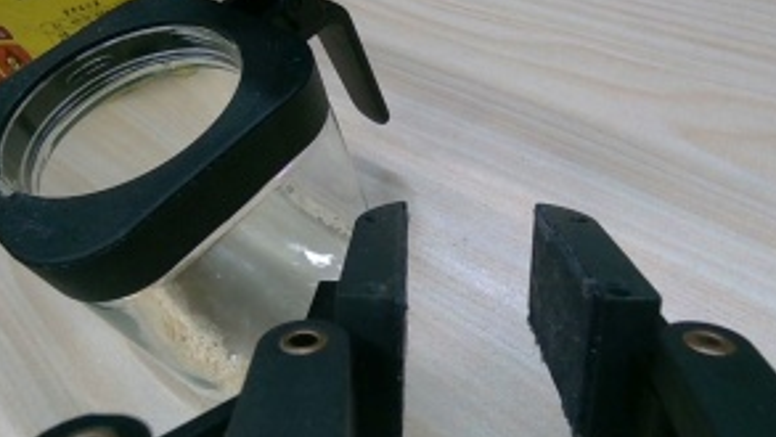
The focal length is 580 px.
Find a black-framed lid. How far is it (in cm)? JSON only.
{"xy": [104, 239], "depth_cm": 10.4}
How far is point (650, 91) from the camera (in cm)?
22.0
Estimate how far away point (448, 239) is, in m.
0.193
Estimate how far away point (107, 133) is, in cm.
25.4
